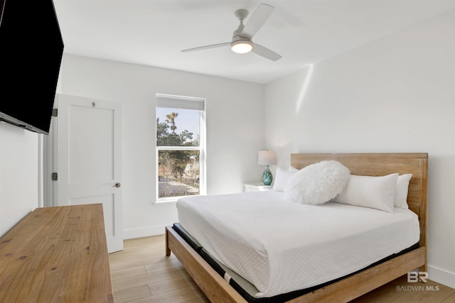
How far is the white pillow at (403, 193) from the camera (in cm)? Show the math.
Opposite edges: (405, 173), (400, 208)
Real size ≈ 33.9 cm
Size in pixels = √((405 - 400)² + (208 - 173)²) = 35 px
Focal length ≈ 250 px
Depth = focal length × real size / size in pixels = 250 × 33.9 / 35 = 242.1 cm
